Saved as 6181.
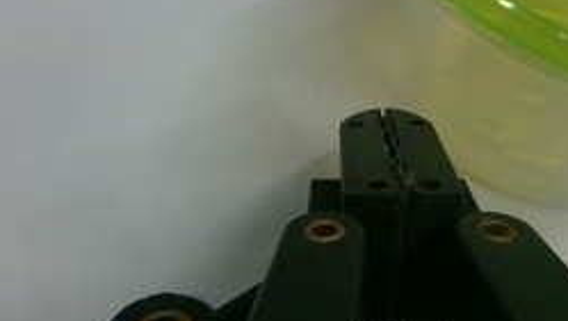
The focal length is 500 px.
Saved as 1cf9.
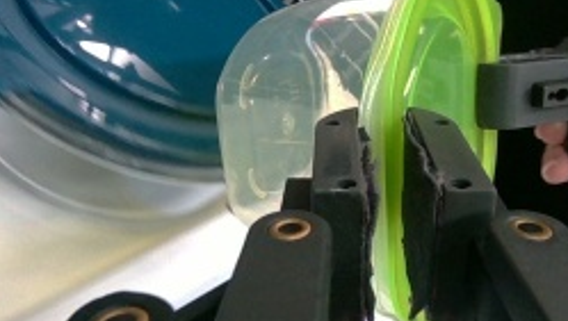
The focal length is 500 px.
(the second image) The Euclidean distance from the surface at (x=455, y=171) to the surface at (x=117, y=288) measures 35.8 centimetres.
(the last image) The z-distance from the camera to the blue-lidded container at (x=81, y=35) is 17.7 centimetres.
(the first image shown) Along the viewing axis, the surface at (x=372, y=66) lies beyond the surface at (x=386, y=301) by 6.7 centimetres.
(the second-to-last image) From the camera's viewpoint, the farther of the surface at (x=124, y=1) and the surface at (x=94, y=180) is the surface at (x=124, y=1).
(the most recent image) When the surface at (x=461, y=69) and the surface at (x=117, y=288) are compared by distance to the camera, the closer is the surface at (x=461, y=69).
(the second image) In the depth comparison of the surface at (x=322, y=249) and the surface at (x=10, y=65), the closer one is the surface at (x=322, y=249).
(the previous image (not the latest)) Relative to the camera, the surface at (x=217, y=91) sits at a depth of 14.5 centimetres.
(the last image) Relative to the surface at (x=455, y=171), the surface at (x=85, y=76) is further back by 8.9 centimetres.
